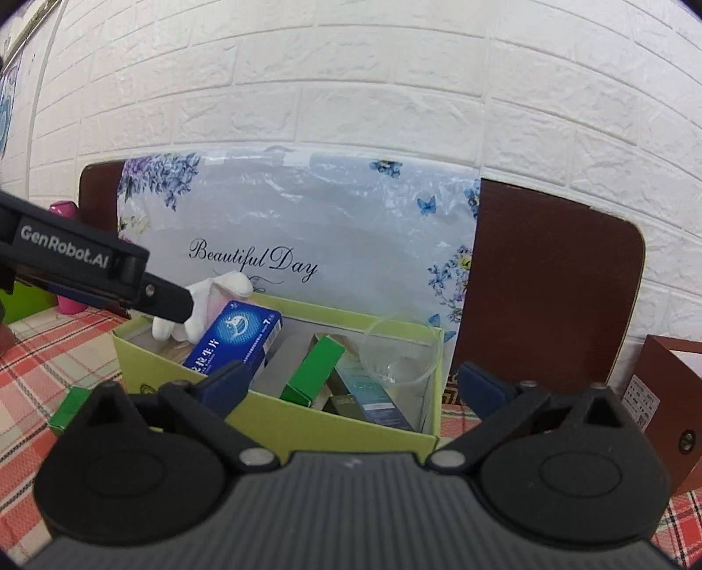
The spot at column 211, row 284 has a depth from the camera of 32.4 centimetres.
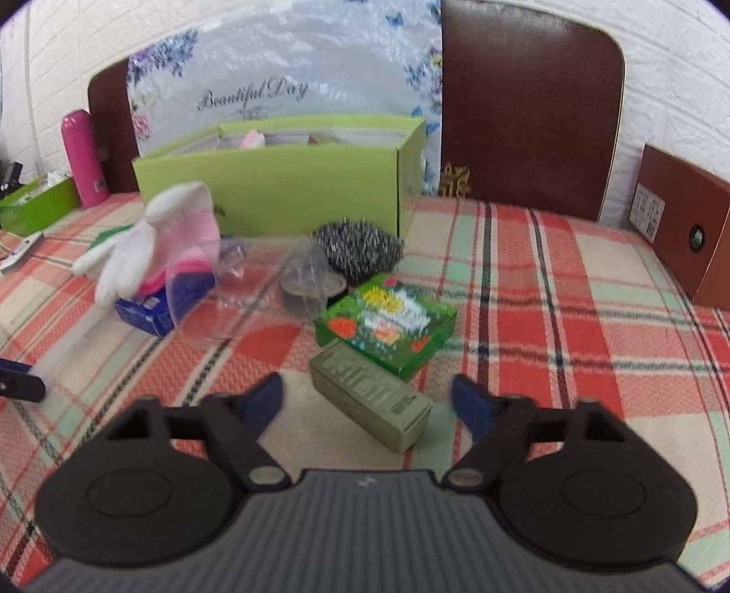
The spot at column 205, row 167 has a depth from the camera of 25.4 centimetres.
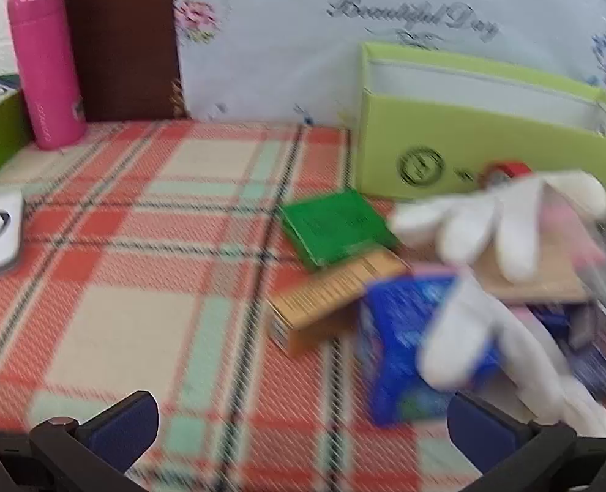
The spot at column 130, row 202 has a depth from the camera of 35.1 centimetres.
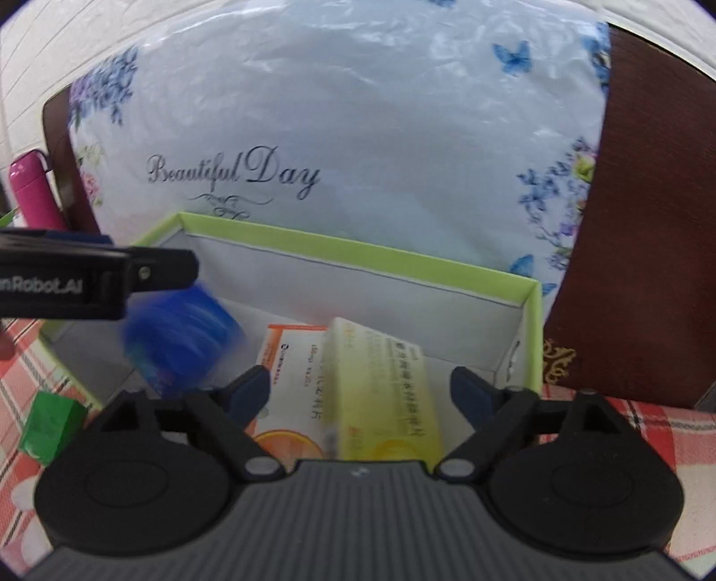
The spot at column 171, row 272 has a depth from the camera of 12.4 centimetres.
